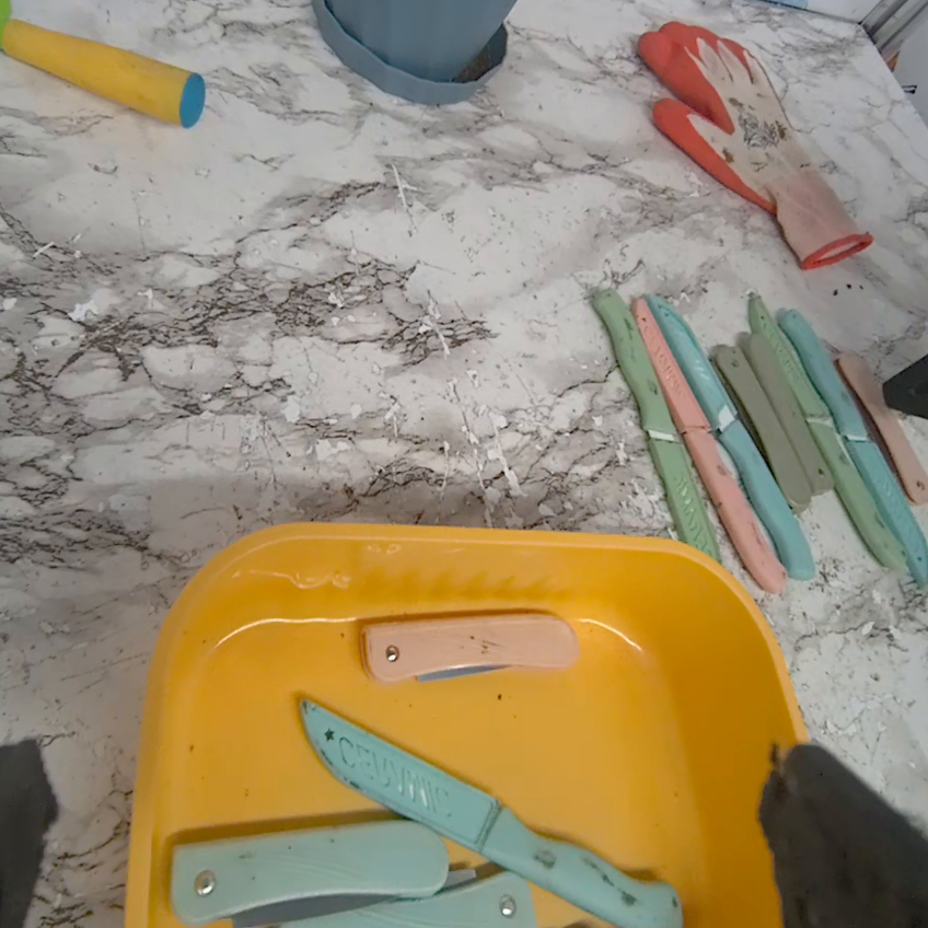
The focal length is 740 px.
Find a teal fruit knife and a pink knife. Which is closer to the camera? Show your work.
Teal fruit knife: at (641, 905), depth: about 27.7 cm
Pink knife: at (700, 440), depth: about 40.3 cm
Depths: 27.7 < 40.3
Closer to the camera: teal fruit knife
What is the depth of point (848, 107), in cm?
67.2
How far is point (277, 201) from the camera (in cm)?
39.3
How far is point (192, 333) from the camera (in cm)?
34.2
